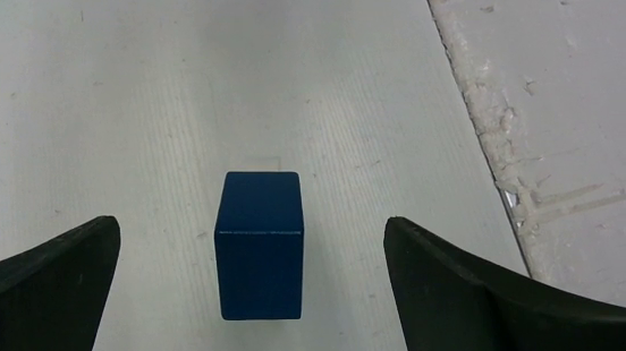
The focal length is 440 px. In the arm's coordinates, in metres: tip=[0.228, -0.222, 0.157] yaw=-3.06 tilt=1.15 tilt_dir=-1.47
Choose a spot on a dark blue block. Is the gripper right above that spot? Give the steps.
Dark blue block: pixel (260, 222)
Spot straight below the gripper: (253, 260)
Error right in the picture ≈ 0.002 m
Error up in the picture ≈ 0.015 m
Picture right, in the arm's axes = (cos(yaw), sin(yaw)) = (cos(-3.06), sin(-3.06)) = (-0.997, -0.082)
Picture up, in the arm's axes = (-sin(yaw), cos(yaw)) = (0.082, -0.997)
Move = error right * picture right + error up * picture up = 0.002 * (-0.997, -0.082) + 0.015 * (0.082, -0.997) = (-0.001, -0.015) m
Target = tip + move = (0.228, -0.222) + (-0.001, -0.015) = (0.227, -0.237) m
Length of the move = sqrt((-0.001)^2 + (-0.015)^2) = 0.015 m
Lined up (within 0.02 m)? 0.015 < 0.02, so yes
